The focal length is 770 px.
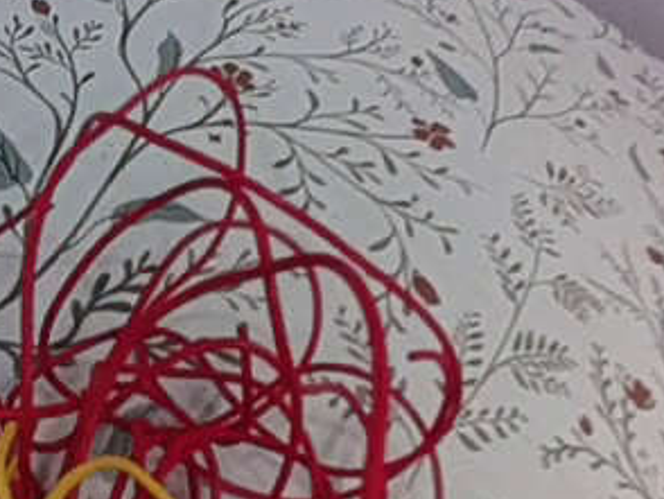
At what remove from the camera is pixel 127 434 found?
0.473 ft

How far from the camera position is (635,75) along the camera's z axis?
1.399ft

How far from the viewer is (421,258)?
225 millimetres

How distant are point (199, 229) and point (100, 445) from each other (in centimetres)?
7.0

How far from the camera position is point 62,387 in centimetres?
14.7

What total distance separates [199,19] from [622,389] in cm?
18.9

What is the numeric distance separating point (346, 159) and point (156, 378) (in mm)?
111

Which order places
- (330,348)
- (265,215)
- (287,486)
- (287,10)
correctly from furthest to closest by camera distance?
(287,10) → (265,215) → (330,348) → (287,486)

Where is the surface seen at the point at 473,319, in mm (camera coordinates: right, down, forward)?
(40, 20, 217)

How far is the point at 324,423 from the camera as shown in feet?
0.56

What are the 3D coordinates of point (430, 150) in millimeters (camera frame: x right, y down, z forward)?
(34, -34, 266)

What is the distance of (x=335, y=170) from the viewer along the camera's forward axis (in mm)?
236

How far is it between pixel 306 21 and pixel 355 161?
0.270ft

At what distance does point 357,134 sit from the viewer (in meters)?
0.25

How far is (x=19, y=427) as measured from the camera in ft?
0.42

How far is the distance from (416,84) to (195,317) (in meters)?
0.16

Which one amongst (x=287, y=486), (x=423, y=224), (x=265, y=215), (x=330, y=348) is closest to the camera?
(x=287, y=486)

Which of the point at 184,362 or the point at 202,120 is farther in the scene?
the point at 202,120

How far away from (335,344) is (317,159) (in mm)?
70

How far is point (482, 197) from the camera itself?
0.857 feet

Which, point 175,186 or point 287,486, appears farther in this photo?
point 175,186

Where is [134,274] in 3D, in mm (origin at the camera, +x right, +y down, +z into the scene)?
(-46, 6, 176)

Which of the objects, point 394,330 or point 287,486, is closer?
point 287,486
